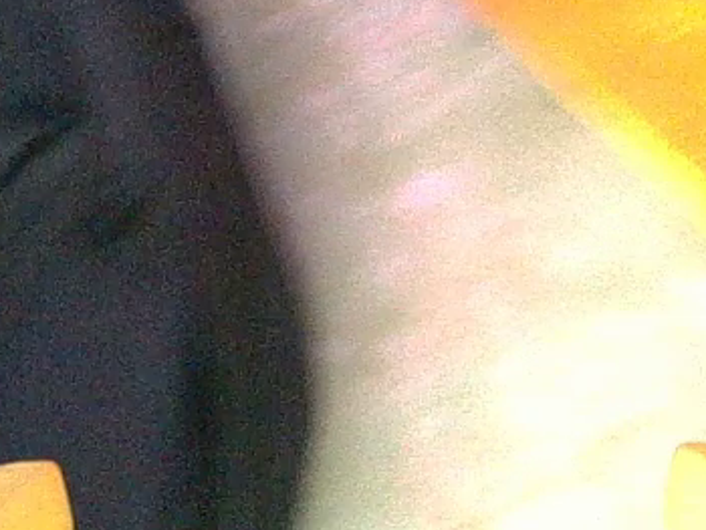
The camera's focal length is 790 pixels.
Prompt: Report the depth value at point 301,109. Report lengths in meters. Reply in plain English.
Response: The range from the camera to point 301,109 is 0.251m.

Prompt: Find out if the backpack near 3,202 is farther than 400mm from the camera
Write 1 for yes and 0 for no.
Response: 0

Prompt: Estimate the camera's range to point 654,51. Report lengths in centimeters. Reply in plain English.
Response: The z-distance from the camera to point 654,51 is 18.0cm.

